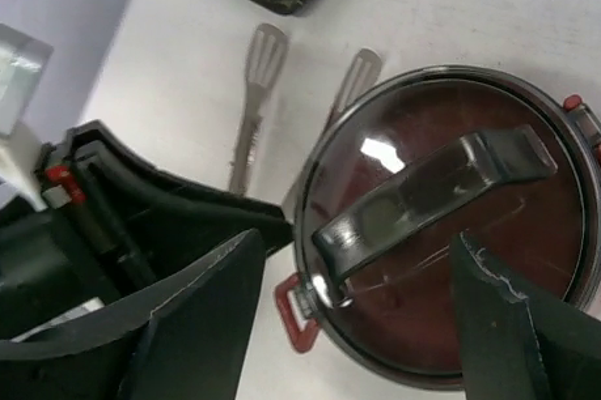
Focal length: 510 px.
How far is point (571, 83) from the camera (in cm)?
35.3
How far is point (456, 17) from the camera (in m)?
0.403
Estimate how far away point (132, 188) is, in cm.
24.0
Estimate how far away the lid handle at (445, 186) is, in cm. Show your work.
Real size ~ 9.9 cm
Endpoints: (319, 250), (540, 139)
Apparent size = sqrt((540 - 319)**2 + (250 - 139)**2) = 247 px
Depth = focal length * real size / apparent size = 510 * 9.9 / 247 = 20.4 cm
